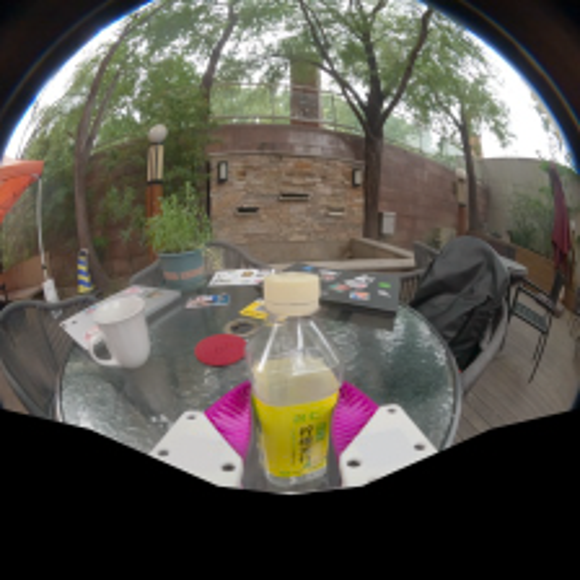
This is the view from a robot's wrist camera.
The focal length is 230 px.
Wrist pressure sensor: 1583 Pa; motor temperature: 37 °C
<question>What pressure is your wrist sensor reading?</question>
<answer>My wrist pressure sensor reads 1583 Pa.</answer>
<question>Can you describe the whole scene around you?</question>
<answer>I'm at a round glass table on an outdoor patio, with a yellow-labelled bottle right in front of me. On the table are a white mug, a red disc, a potted plant and a dark sticker-covered item, and a black backpack is on a chair to the right. Behind the table are trees, a wall with a stone panel and a lamp post.</answer>
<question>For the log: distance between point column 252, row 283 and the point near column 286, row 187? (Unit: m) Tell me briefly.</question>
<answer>Straight line: 3.01 meters.</answer>
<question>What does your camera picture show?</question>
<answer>It shows a plastic bottle with a yellow label in front of a glass patio table that holds a white mug, a potted plant and other items, with trees and a stone wall behind.</answer>
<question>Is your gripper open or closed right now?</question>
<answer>My gripper is open around the bottle, with its magenta fingers apart on either side.</answer>
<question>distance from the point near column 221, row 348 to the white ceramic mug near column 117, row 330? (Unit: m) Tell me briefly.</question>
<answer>About 0.17 meters, straight-line.</answer>
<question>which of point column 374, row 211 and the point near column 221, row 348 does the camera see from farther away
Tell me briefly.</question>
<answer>Point column 374, row 211 is the farther one.</answer>
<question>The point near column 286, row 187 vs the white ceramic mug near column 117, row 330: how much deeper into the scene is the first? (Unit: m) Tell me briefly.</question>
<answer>It's 3.01 meters farther away.</answer>
